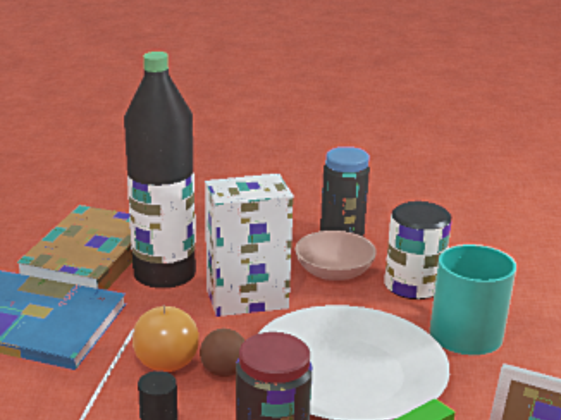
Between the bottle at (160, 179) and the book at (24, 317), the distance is 24.7 centimetres.
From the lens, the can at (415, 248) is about 121.4 centimetres away.
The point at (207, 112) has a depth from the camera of 183.1 centimetres.
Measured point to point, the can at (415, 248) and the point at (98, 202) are 53.4 centimetres apart.
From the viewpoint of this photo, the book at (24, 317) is 115.2 centimetres away.
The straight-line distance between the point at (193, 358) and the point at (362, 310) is 22.1 centimetres.
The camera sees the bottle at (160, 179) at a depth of 118.3 centimetres.
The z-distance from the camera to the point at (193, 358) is 111.8 centimetres.
